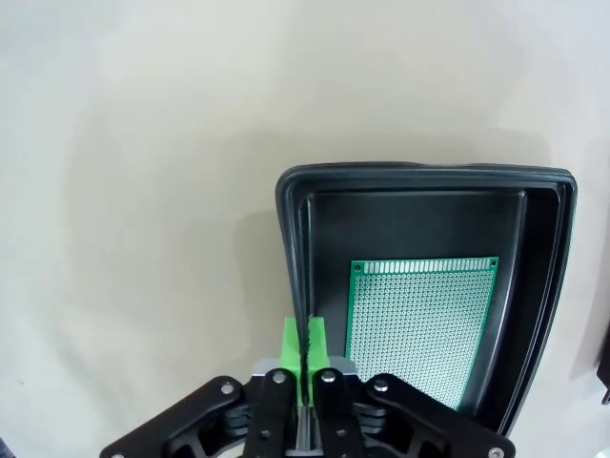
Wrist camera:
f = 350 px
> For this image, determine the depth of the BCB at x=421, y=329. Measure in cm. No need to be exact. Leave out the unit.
17
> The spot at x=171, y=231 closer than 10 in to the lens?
Yep
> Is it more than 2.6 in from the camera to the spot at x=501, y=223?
Yep
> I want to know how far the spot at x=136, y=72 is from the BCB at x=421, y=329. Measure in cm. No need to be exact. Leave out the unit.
19
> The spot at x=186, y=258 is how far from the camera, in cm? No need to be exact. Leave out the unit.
16
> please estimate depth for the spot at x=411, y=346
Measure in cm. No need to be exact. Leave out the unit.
17
